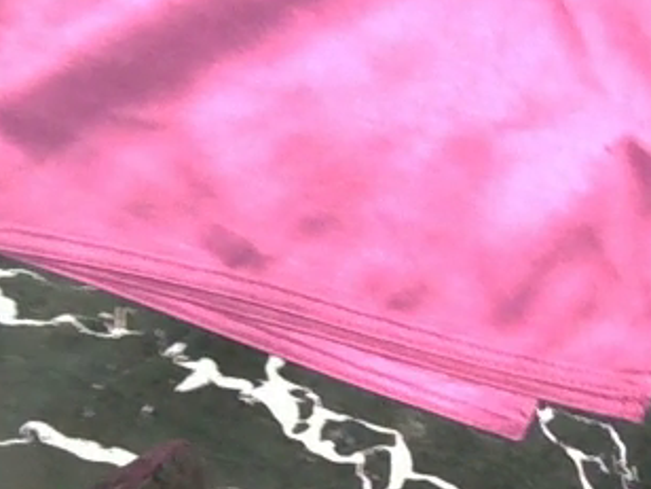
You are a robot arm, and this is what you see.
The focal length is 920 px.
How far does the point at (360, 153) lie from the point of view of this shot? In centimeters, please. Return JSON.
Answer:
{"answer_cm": 28}
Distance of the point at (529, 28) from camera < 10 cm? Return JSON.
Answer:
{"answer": false}
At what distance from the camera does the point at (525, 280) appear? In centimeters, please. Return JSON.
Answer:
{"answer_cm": 29}
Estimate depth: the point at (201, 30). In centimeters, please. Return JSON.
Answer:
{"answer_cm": 27}
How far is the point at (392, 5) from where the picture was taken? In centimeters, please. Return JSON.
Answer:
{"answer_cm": 28}
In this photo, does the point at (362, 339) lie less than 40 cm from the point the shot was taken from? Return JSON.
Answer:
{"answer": true}
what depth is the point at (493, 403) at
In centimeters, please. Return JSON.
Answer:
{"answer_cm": 30}
